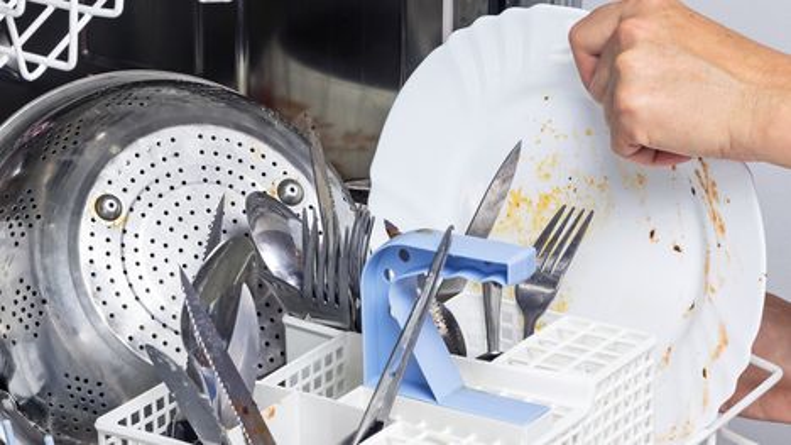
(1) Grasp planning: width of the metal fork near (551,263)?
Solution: 0.02 m
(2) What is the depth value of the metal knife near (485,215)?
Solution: The metal knife near (485,215) sits about 1.32 m away.
